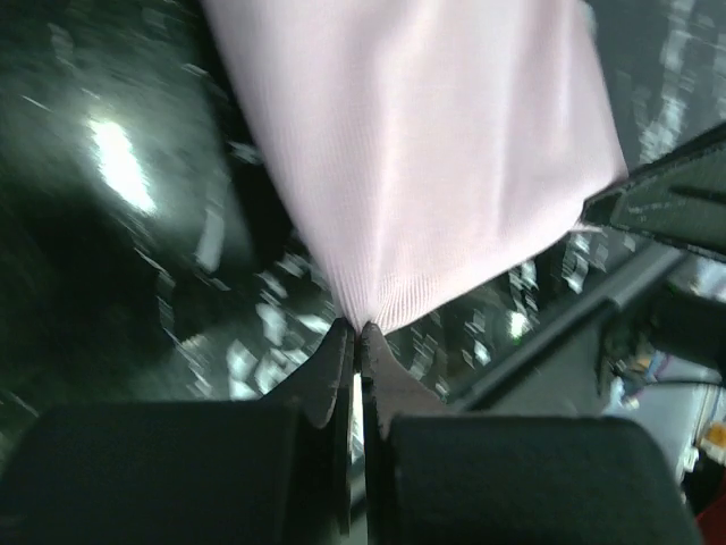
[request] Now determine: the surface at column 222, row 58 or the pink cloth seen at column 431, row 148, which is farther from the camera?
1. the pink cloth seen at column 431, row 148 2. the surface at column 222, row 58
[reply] 1
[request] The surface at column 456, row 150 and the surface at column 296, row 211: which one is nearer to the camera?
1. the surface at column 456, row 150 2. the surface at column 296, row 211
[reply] 2
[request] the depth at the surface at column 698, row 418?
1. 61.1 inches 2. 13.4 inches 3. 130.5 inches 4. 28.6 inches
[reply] 4
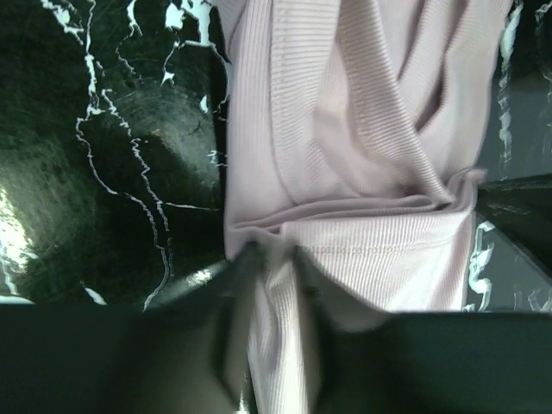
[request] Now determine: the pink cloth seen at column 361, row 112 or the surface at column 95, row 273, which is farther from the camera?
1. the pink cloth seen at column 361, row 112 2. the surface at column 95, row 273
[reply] 1
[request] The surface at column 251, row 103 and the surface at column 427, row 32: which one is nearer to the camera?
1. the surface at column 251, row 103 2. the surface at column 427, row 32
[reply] 1
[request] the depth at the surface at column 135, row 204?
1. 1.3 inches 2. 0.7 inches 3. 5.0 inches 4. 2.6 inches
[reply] 3
